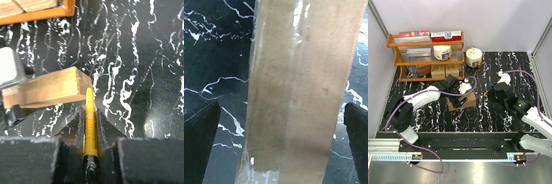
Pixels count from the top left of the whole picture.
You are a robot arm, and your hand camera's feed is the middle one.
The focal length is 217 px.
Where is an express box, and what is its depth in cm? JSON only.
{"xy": [305, 71], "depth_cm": 10.8}
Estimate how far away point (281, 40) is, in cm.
10.3
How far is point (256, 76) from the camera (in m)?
0.108
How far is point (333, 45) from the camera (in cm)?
10.5
